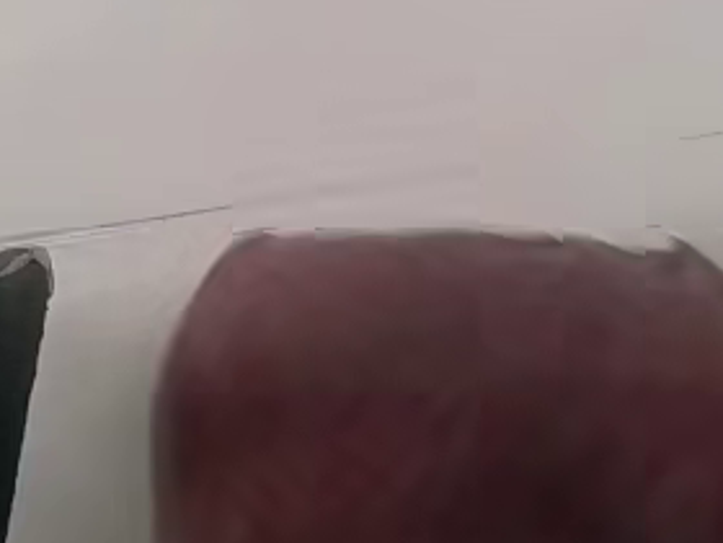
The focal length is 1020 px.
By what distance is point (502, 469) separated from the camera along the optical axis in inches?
2.84

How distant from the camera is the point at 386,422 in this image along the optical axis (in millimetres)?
75

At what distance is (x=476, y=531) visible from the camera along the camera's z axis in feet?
0.232

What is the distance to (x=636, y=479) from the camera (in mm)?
73

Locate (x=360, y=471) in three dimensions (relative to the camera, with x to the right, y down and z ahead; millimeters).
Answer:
(0, 14, 74)

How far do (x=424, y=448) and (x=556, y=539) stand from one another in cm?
1.1

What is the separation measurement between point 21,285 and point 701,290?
2.39 inches

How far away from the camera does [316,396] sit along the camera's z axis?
79mm

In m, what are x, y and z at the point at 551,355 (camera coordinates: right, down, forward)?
(0.014, 0.006, 0.079)

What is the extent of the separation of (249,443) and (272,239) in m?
0.027

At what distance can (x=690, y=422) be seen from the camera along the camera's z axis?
77mm

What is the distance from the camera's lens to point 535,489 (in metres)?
0.071

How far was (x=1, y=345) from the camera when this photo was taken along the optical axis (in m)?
0.086

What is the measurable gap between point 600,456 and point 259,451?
25mm

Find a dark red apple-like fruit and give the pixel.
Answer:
(484, 526)
